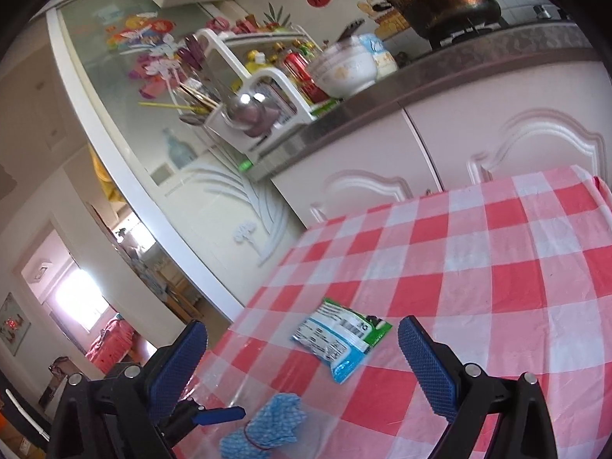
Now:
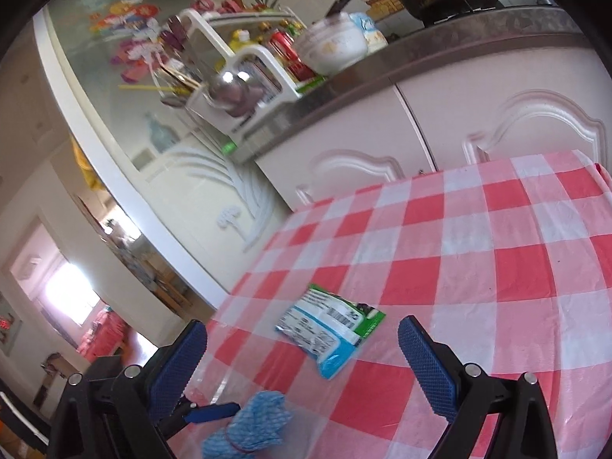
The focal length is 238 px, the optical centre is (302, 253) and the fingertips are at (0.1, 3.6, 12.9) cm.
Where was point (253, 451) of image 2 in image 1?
[269, 448]
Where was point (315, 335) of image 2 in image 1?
[329, 343]
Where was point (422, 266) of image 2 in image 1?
[426, 282]
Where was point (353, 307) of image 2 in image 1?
[363, 319]
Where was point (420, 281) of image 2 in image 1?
[424, 294]
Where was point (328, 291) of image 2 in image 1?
[340, 304]
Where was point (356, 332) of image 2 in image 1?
[366, 341]
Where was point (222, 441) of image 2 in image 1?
[240, 439]
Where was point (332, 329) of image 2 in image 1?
[344, 338]
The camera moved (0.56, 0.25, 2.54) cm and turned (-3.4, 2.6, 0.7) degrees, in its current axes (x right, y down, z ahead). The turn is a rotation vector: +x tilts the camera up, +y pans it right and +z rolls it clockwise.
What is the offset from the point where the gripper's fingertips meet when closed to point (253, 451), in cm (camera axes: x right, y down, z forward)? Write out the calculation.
In image 1: (269, 448)
Lens distortion: too large to triangulate
Depth: about 14.6 cm
Right of the camera: about -4.1 cm
Down from the camera: about 16.7 cm
From the fingertips = (right, down, depth) - fingertips = (-4.1, 16.7, 14.6) - (0.1, 3.6, 12.9) = (-4.2, 13.1, 1.7) cm
Would closing now pinch that exact spot? no
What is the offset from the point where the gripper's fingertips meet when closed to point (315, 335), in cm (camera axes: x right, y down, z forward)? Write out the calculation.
In image 1: (329, 343)
Lens distortion: small
With the camera's turn undone = (329, 343) rotated by (3.4, -2.6, -0.7) degrees = (319, 327)
Shift in y = 327 - 335 = -8 px, too small to triangulate
Depth: about 20.8 cm
Right of the camera: about 1.3 cm
Down from the camera: about 7.5 cm
From the fingertips = (right, down, depth) - fingertips = (1.3, 7.5, 20.8) - (0.1, 3.6, 12.9) = (1.2, 3.9, 7.9) cm
Would closing now pinch that exact spot? no
